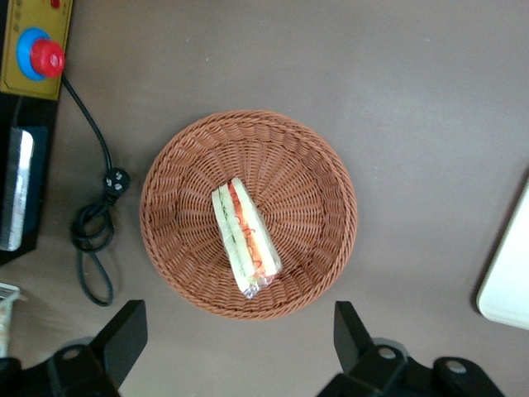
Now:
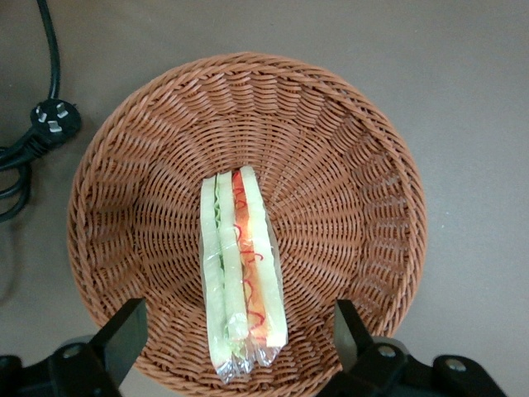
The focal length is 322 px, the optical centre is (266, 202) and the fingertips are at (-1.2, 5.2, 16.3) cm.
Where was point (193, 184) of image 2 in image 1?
[207, 195]
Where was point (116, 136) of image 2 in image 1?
[155, 183]
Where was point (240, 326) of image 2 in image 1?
[250, 269]
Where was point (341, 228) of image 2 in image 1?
[305, 198]
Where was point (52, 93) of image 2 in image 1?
[108, 165]
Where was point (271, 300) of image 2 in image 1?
[263, 252]
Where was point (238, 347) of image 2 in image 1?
[251, 280]
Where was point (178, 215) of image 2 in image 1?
[203, 217]
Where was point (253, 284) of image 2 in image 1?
[252, 246]
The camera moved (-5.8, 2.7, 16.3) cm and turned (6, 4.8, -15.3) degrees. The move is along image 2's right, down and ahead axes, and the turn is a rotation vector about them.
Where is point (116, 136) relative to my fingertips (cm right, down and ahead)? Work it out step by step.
Same point in image 1: (155, 183)
Lens distortion: small
Corrected for the turn = (155, 183) rotated by (-6, -4.8, 15.3) degrees = (130, 183)
Disparity in y = 183 - 136 = 47 px
Pixels from centre = 183 - 202 = -19 px
Depth = (focal length × move down - pixels from centre × move ahead) / disparity = (322 × 2.7 - (-19) × 16.3) / 47 = (869.4 - (-309.7)) / 47 = 1179.1 / 47 = 25.1 cm
Right of the camera ≈ -11.8 cm
Down from the camera ≈ -5.3 cm
Offset = (right, down, depth) - fingertips = (-11.8, -5.3, 25.1) - (-1.2, 5.2, 16.3) = (-10.6, -10.5, 8.8) cm
Between the fingers? no
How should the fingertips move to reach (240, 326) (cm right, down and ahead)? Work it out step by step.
Same point in image 1: (250, 269)
Lens distortion: small
Corrected for the turn = (250, 269) rotated by (-6, -4.8, 15.3) degrees = (200, 295)
Disparity in x = 200 - 240 = -40 px
Pixels from centre = 200 - 266 = -66 px
Depth = (focal length × move right - pixels from centre × move ahead) / disparity = (322 × (-5.8) - (-66) × 16.3) / (-40) = (-1867.6 - (-1075.8)) / (-40) = -791.8 / (-40) = 19.8 cm
Right of the camera = (x - centre x) × depth / focal length = (240 - 266) × 19.8 / 322 = -1.6 cm
Down from the camera = (y - centre y) × depth / focal length = (326 - 202) × 19.8 / 322 = 7.6 cm
Offset = (right, down, depth) - fingertips = (-1.6, 7.6, 19.8) - (-1.2, 5.2, 16.3) = (-0.4, 2.4, 3.5) cm
Between the fingers? no
